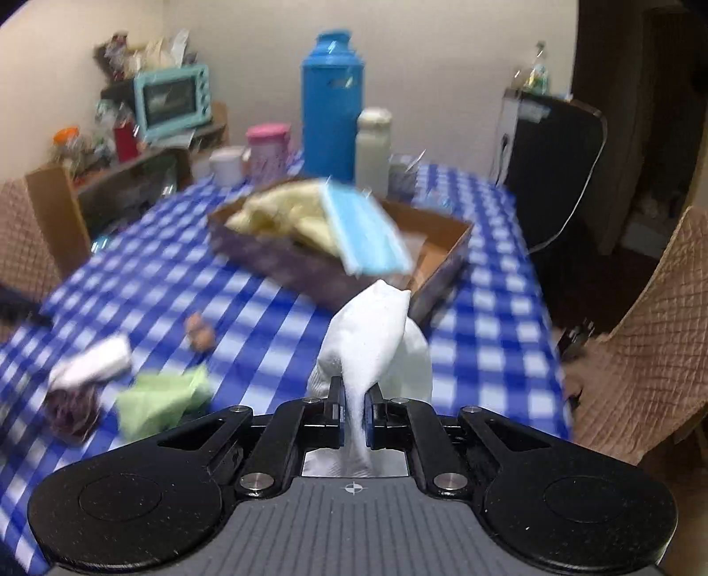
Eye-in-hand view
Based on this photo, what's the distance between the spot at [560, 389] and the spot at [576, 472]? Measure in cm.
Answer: 31.9 cm
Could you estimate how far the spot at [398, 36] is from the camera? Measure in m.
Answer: 0.949 m
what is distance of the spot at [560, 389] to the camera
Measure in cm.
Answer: 30.7 cm
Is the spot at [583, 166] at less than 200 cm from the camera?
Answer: yes
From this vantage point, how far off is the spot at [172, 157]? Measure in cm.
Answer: 113.6 cm
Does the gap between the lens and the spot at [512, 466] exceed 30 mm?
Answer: yes
